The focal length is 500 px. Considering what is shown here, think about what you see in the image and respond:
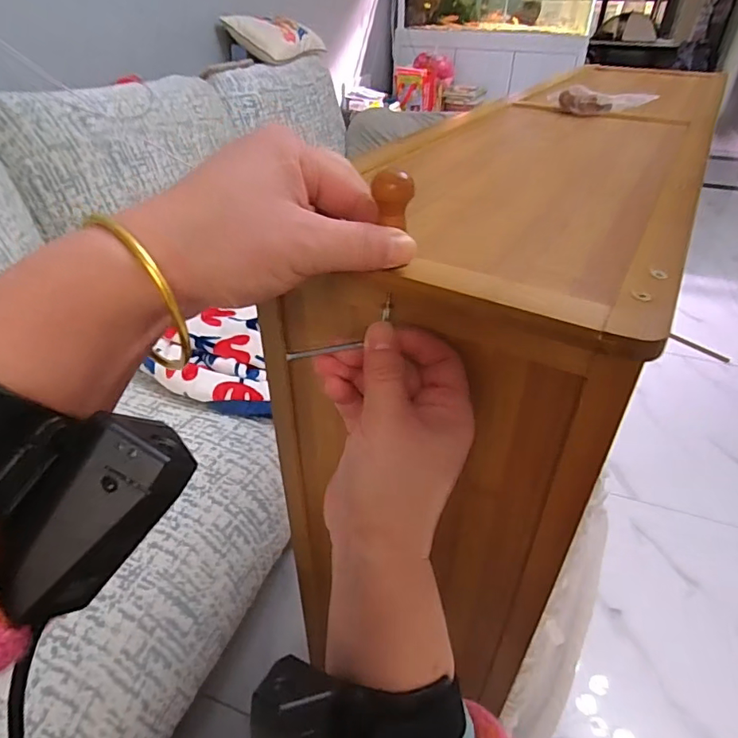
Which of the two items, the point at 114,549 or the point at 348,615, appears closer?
the point at 114,549

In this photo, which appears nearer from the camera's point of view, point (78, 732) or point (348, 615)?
point (348, 615)

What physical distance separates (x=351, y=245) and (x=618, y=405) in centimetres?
14.2

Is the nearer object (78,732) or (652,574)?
(78,732)

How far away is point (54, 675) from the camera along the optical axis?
57.2 centimetres

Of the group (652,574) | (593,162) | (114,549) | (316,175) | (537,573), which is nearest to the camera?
(114,549)

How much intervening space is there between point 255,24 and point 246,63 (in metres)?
0.225

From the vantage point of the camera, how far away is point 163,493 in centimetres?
16.3

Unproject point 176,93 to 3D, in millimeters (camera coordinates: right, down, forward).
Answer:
(-497, -711, 1293)

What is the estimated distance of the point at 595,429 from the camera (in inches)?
9.64

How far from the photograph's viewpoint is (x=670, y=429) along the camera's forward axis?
4.909 ft

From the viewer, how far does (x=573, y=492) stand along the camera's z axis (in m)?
0.270

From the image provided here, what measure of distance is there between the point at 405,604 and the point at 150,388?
0.871 metres

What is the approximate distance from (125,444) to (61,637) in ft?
2.032

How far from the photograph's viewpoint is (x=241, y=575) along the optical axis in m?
0.736

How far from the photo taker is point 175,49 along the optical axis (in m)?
1.671

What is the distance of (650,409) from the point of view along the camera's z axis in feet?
5.809

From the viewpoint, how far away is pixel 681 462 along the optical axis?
1.474m

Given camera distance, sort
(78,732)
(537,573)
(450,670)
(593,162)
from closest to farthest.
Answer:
(450,670) → (537,573) → (593,162) → (78,732)

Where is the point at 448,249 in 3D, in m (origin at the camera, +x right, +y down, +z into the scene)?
(0.040, -0.060, 0.250)

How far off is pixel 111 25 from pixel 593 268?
181.5 centimetres

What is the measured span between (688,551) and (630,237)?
1243mm

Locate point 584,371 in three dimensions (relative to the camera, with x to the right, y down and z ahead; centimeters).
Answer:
(9.9, 0.1, 23.0)
